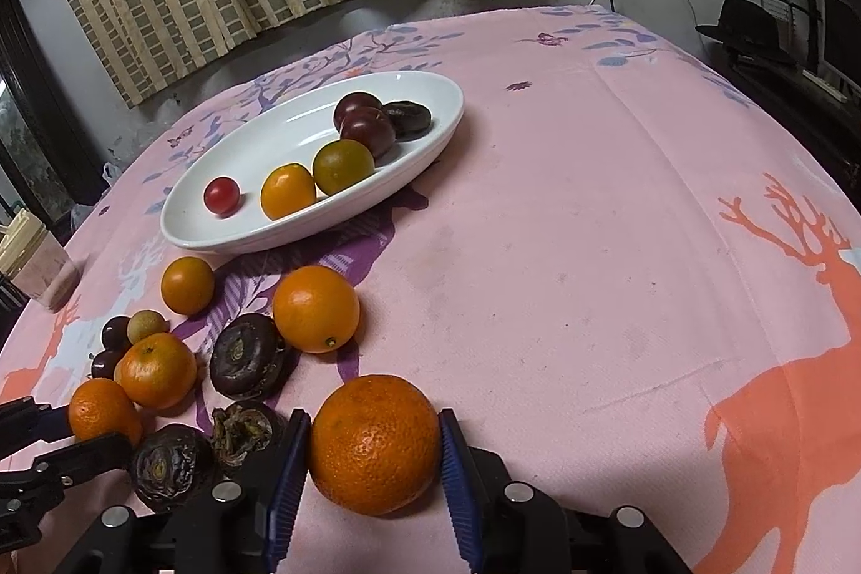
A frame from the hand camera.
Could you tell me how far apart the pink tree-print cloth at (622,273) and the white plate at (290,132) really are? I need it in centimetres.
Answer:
33.2 cm
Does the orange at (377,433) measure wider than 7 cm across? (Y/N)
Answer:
N
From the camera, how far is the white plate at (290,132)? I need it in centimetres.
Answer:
34.9 cm
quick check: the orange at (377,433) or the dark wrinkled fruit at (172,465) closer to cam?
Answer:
the orange
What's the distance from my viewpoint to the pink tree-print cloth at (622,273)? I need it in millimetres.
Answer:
138 mm
